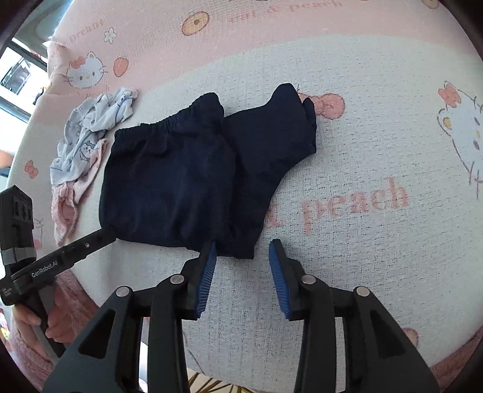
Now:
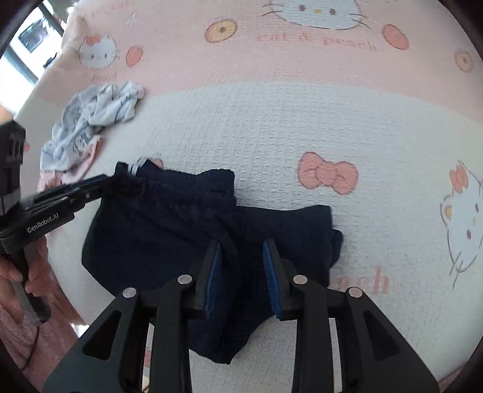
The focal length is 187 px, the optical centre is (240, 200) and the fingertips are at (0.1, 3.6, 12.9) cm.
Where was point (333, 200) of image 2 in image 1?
[326, 125]
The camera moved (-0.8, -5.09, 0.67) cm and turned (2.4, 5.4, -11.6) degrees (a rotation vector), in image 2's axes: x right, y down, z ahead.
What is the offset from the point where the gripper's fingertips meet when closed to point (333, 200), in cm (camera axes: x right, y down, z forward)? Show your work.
In image 1: (326, 125)
Lens distortion: too large to triangulate
Depth: about 16.7 cm
Right of the camera: about 9.2 cm
Down from the camera: about 0.0 cm
Offset = (right, down, depth) - fingertips = (9.2, 0.0, 16.7) - (0.1, 3.6, 12.9) = (9.1, -3.6, 3.8) cm
Would the fingertips close on that exact spot? no
